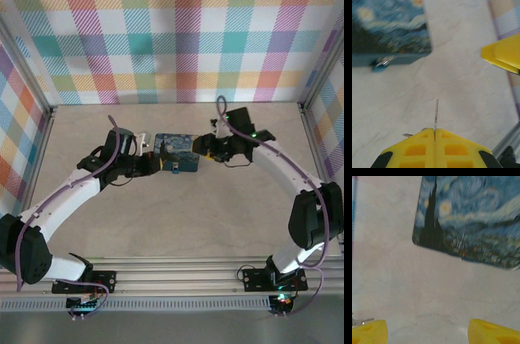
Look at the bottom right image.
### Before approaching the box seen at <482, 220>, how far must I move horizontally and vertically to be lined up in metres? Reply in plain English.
Approximately 0.065 m to the right and 0.043 m up.

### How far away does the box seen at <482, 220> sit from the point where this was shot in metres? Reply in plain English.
I'd estimate 0.181 m.

